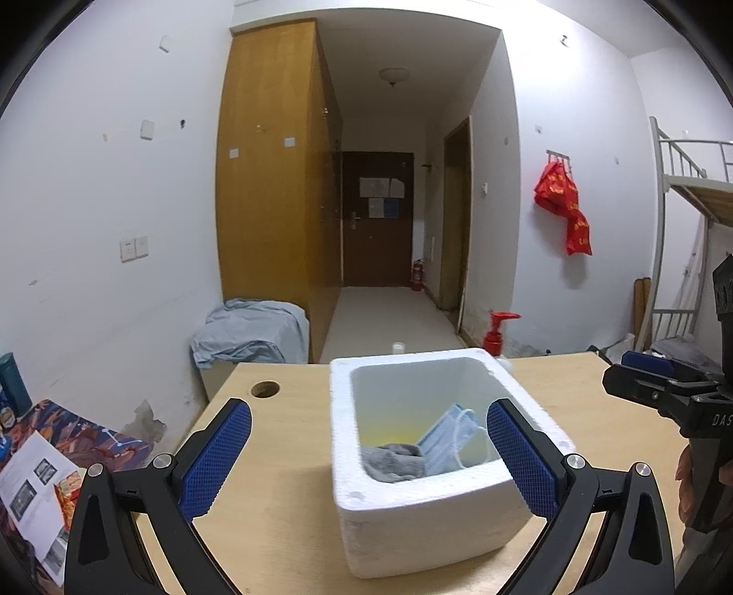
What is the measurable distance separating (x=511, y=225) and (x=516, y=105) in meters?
0.824

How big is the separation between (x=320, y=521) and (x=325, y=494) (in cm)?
4.3

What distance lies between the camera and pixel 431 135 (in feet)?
10.268

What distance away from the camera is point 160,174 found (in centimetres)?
89.3

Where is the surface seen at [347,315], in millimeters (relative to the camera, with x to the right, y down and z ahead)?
(-229, -39, 3108)

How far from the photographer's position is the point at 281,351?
1.345 meters

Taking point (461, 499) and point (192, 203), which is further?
point (192, 203)

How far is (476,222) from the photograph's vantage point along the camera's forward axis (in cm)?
209.4

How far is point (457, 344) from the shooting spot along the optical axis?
241.4 centimetres

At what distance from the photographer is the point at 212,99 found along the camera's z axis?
1.128m

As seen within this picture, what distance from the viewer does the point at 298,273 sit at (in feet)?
5.407

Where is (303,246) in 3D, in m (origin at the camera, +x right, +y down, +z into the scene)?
(-0.377, -0.427, 1.591)

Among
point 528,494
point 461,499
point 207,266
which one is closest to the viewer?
point 528,494

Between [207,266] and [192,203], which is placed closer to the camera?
[192,203]

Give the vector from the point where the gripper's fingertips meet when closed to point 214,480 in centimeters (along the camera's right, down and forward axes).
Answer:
(-5.1, 1.9, -5.8)

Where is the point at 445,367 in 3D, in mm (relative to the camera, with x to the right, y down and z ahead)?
(84, 53, 295)

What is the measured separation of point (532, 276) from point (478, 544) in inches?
68.07

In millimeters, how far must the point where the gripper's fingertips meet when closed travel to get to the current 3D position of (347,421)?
87

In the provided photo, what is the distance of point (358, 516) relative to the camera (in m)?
0.131

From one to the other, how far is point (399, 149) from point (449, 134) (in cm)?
130.4

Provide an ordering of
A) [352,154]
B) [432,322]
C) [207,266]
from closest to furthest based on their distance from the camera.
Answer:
[207,266]
[432,322]
[352,154]

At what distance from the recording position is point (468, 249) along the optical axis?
2.338 metres

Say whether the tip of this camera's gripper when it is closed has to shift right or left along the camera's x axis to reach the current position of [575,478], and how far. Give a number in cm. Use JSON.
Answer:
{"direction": "right", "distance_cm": 5.9}

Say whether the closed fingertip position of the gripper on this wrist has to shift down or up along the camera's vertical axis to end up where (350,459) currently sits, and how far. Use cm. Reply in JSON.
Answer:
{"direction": "down", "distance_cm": 5.7}

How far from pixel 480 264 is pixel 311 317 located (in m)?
1.361

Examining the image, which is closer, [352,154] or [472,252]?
[472,252]

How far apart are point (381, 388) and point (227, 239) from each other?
5.413ft
